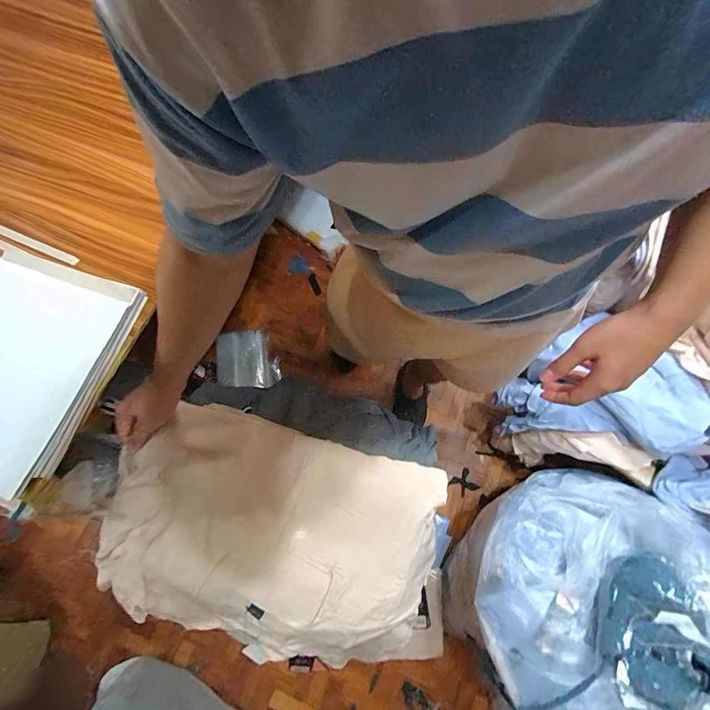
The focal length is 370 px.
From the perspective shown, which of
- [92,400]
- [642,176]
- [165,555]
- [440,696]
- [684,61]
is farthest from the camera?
[440,696]

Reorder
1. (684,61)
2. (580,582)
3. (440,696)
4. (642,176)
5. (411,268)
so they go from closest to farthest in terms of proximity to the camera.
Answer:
(684,61)
(642,176)
(411,268)
(580,582)
(440,696)

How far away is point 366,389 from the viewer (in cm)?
131.6

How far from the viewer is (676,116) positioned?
0.184 m

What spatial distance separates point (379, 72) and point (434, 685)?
1.397 meters

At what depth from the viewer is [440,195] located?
0.276 m

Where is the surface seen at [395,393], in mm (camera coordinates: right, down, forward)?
(142, 133, 1299)

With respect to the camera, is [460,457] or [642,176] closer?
[642,176]

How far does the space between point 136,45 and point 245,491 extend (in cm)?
60.8

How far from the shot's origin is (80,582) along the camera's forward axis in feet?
3.783

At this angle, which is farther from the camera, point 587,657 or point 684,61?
point 587,657

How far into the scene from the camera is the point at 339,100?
20.7 cm

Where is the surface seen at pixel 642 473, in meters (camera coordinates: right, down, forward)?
(0.658, 0.271, 0.853)

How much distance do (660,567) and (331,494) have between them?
1.840ft

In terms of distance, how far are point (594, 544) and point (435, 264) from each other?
66.4 cm

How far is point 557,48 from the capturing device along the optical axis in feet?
0.554

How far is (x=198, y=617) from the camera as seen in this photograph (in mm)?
628

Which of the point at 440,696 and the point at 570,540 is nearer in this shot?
the point at 570,540

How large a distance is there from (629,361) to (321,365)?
3.378ft

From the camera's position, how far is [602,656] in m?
0.615

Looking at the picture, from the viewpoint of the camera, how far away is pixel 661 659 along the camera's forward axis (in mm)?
573

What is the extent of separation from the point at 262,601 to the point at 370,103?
68.1 cm

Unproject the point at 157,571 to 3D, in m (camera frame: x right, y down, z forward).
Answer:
(-0.315, 0.347, 0.597)
